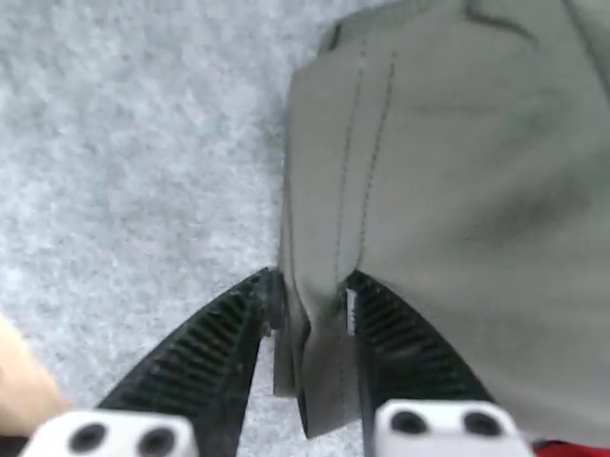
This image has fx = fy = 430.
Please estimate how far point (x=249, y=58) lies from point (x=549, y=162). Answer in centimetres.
8.9 centimetres
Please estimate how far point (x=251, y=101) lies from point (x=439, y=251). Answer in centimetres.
7.2 centimetres
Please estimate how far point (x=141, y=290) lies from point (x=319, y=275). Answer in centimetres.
6.0 centimetres
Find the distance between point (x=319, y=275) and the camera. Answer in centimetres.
13.5 centimetres
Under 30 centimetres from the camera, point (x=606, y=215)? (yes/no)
yes
